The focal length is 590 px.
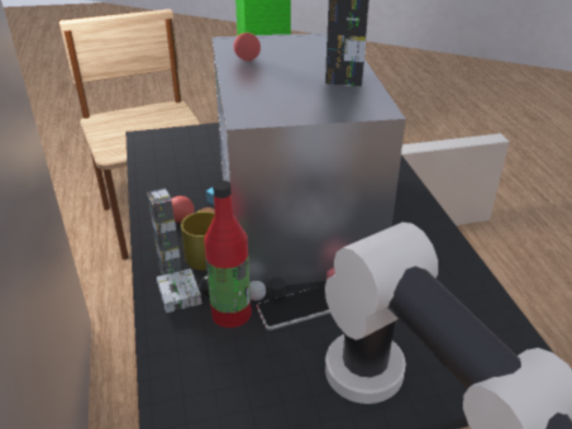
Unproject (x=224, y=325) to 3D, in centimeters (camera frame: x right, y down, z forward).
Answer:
(-11.6, 21.2, 113.6)

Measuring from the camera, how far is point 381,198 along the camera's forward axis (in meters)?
1.135

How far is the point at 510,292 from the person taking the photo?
2282 mm

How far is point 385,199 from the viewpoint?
1.139m

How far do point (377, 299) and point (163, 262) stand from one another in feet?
1.792

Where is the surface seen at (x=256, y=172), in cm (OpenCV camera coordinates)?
(-5.2, -7.5, 105.9)

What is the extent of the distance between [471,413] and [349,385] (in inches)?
9.89

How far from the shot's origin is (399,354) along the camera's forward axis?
1.033 metres

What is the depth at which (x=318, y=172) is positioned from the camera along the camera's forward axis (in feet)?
3.540

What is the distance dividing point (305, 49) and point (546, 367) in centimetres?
84.4

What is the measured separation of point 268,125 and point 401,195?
1.948 feet

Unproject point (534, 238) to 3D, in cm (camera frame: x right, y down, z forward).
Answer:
(110.7, 10.7, 256.0)

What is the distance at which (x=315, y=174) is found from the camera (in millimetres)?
1080

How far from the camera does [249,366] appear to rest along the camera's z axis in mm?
1062

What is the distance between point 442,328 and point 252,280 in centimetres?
50.4

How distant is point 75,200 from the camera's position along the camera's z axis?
279.8 cm

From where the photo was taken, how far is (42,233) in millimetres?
1586
